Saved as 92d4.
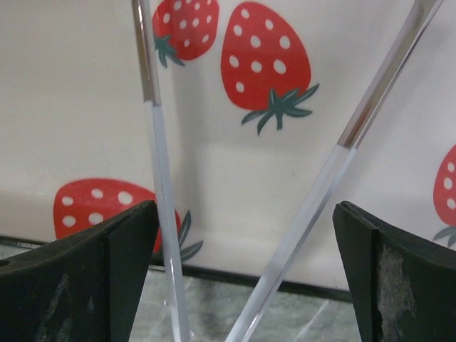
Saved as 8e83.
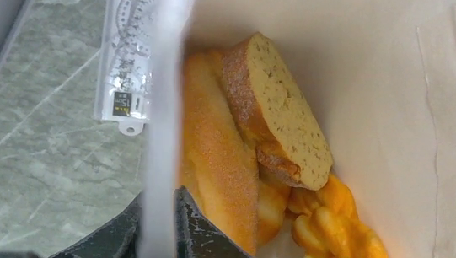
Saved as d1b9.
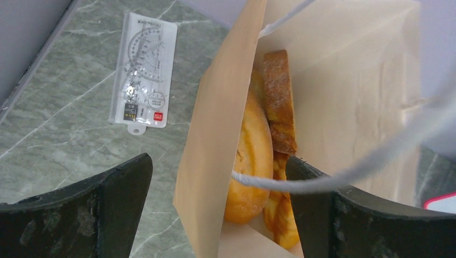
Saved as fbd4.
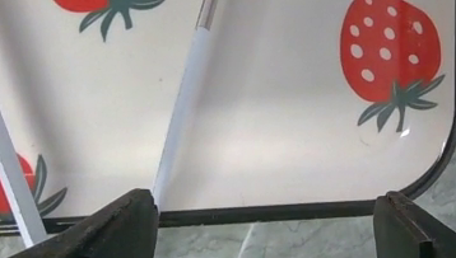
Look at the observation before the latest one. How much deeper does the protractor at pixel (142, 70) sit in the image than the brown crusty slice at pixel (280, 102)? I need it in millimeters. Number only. 147
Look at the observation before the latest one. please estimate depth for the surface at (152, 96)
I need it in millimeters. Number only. 357
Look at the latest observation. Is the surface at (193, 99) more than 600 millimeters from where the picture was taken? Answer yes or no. no
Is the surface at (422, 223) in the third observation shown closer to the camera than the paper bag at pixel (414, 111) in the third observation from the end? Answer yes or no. yes
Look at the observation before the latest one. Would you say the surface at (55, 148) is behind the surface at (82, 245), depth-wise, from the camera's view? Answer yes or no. yes
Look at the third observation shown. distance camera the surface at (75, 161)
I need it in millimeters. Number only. 322
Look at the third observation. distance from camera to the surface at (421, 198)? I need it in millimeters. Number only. 507
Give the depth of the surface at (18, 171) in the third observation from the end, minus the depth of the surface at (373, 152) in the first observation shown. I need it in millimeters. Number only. 186
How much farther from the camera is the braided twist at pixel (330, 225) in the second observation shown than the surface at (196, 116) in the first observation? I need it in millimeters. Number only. 75
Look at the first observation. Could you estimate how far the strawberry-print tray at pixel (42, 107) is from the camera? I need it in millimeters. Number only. 168
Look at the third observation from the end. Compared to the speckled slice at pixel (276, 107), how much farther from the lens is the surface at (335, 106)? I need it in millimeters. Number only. 43
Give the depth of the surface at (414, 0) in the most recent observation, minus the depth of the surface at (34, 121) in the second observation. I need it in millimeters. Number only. -114
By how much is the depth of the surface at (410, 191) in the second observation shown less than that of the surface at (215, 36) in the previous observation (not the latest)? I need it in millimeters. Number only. 196
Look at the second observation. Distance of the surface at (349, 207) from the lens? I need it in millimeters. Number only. 254
